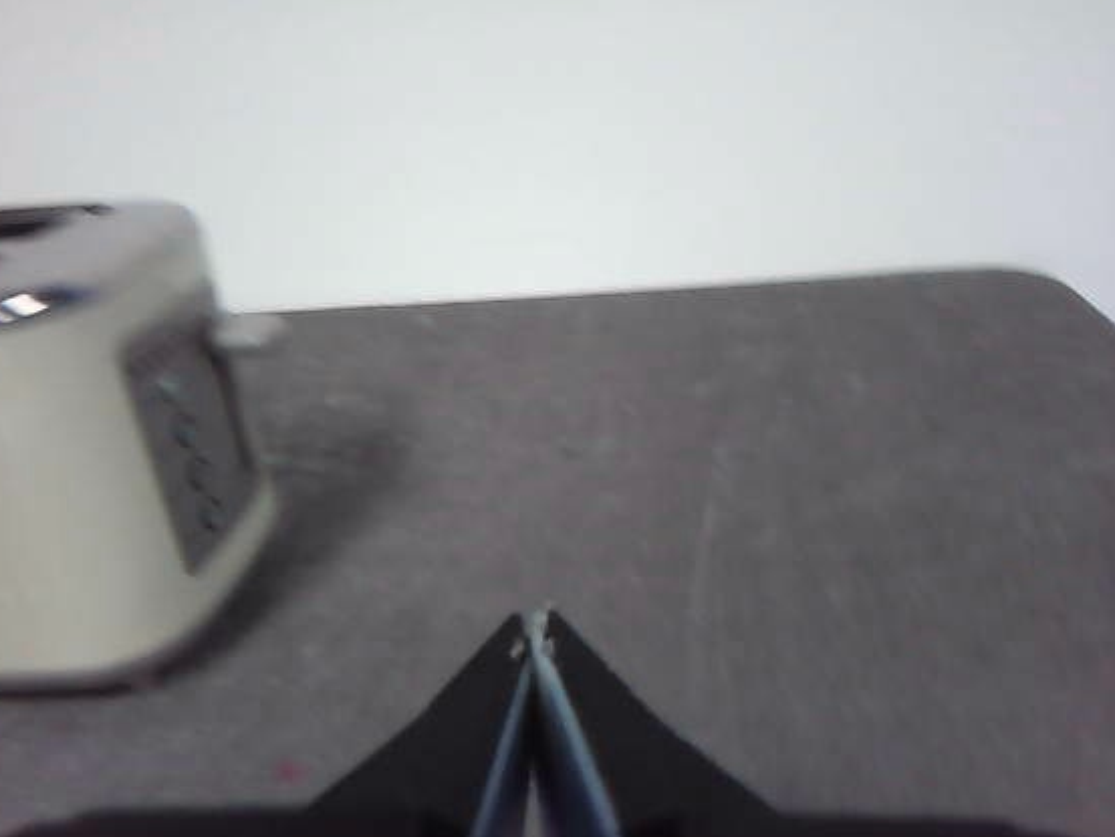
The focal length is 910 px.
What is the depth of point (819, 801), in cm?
32.1
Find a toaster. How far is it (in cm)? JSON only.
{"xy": [77, 505], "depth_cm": 34.8}
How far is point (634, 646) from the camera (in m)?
0.399
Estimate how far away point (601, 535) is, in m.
0.478
